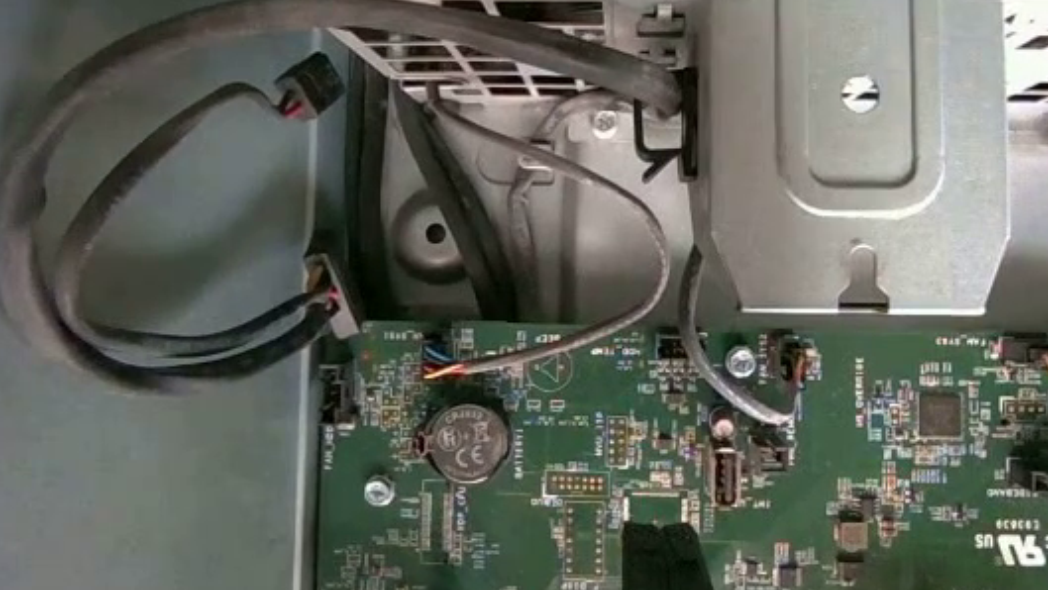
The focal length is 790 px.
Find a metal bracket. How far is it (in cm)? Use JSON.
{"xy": [854, 117], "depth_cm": 12.7}
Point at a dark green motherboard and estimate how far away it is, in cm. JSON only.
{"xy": [943, 491], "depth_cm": 20.3}
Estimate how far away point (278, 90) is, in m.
0.165
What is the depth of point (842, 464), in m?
0.204
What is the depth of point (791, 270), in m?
0.126
